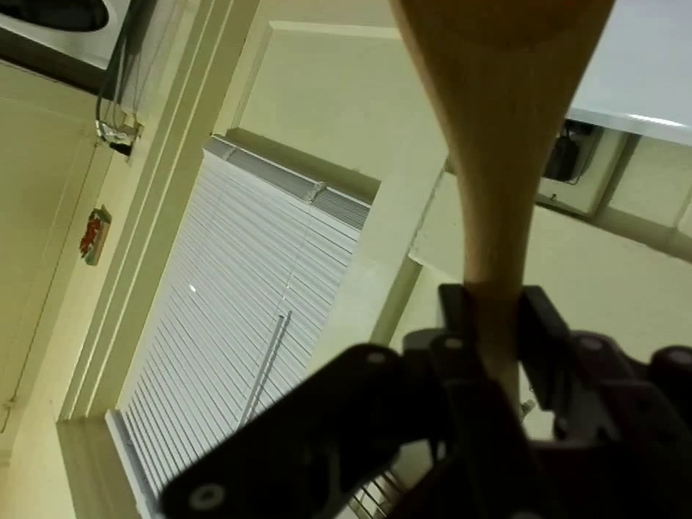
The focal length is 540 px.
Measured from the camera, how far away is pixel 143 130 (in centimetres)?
140.9

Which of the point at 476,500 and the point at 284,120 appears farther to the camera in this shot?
the point at 284,120

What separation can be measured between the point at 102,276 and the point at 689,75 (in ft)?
4.549

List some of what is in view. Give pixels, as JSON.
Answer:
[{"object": "window blind", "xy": [248, 266]}]

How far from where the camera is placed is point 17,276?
159.8 cm

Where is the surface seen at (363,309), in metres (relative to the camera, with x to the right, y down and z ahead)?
(0.020, 0.056, 0.605)

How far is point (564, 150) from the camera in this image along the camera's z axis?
43.5cm

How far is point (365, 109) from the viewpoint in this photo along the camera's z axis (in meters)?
0.914

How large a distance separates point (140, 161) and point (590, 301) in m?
1.226

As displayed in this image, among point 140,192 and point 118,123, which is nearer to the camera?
point 140,192

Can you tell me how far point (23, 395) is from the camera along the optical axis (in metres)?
1.752

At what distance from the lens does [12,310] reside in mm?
1627

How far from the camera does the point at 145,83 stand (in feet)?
4.846

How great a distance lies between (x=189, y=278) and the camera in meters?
1.275

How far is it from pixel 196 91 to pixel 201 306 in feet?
1.728

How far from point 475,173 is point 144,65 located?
158.2 cm

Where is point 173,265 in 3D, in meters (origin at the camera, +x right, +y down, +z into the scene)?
(-0.419, 0.015, 1.366)
